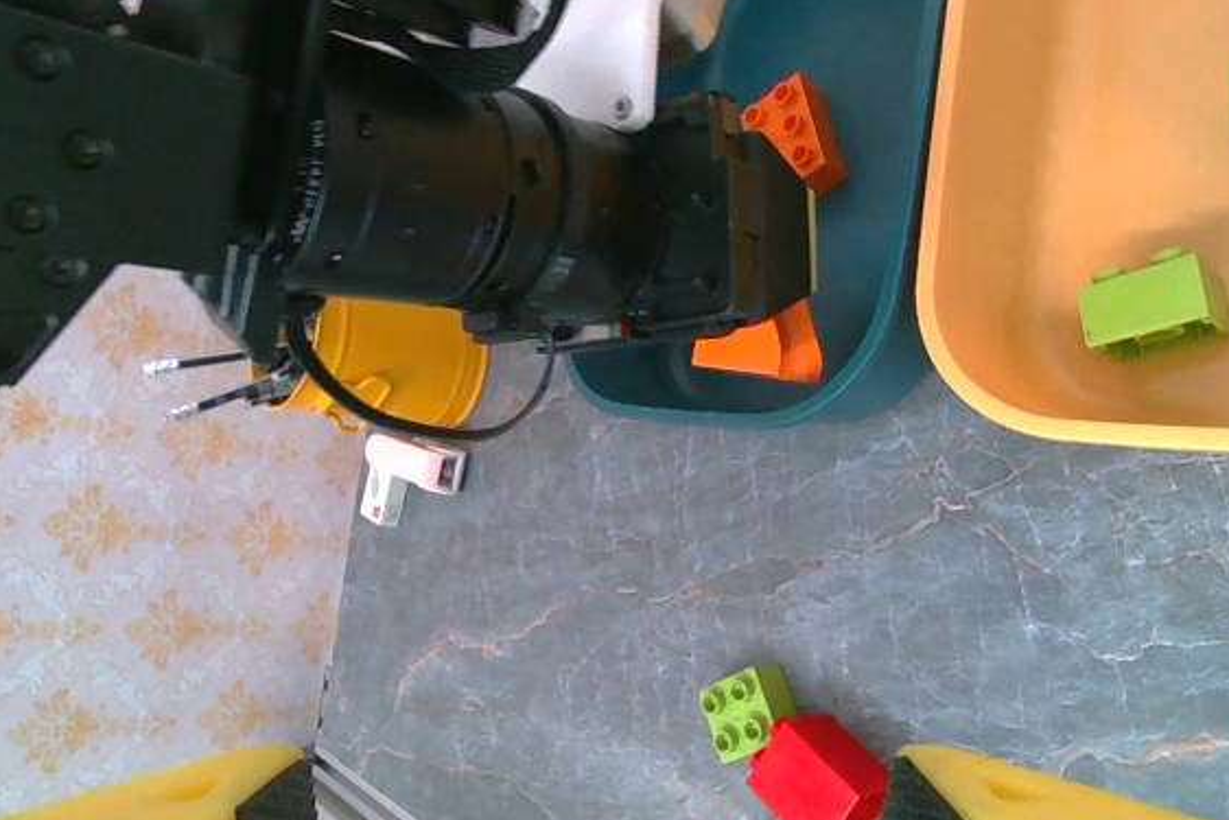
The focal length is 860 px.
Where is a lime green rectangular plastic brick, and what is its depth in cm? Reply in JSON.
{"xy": [744, 705], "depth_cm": 34.9}
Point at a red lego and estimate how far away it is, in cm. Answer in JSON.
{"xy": [816, 777], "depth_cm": 30.8}
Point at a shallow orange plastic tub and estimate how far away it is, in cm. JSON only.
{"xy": [1090, 154], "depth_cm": 29.1}
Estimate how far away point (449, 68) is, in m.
0.18
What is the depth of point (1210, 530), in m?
0.26
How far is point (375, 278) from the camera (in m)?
0.18
